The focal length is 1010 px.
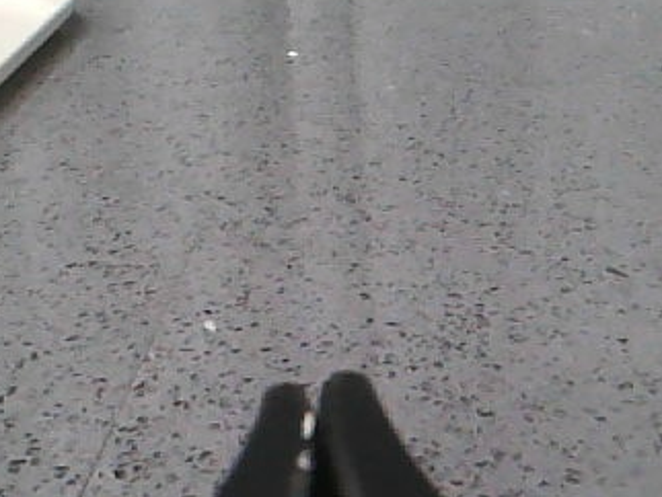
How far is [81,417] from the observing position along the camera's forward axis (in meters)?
0.229

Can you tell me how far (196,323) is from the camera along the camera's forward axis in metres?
0.261

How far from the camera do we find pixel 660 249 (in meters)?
0.303

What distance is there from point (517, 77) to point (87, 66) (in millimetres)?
177

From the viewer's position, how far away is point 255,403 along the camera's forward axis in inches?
9.30

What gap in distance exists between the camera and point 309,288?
0.910ft

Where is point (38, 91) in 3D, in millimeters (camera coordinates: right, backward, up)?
(-113, -386, 61)

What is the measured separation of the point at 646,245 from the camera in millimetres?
305

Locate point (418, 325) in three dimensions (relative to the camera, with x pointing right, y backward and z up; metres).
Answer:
(0.023, -0.265, -0.020)

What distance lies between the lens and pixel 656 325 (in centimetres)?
27.0

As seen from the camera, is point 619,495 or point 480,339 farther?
point 480,339

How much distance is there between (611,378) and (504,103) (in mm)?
169

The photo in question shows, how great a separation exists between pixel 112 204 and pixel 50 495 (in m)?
0.122

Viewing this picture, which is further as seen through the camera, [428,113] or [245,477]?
[428,113]

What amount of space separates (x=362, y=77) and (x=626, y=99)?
105 mm

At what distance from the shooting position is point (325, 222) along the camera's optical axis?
1.011 ft

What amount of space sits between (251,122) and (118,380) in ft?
0.497

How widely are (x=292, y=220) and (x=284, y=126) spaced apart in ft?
0.226

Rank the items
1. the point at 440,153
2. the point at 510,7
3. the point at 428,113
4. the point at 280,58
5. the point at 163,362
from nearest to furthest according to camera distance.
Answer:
the point at 163,362, the point at 440,153, the point at 428,113, the point at 280,58, the point at 510,7

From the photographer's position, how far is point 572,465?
0.734 feet

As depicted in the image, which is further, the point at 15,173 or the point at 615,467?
the point at 15,173

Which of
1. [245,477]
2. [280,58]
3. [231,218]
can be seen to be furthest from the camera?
[280,58]

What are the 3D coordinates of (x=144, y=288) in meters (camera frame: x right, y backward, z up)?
(-0.050, -0.274, -0.011)
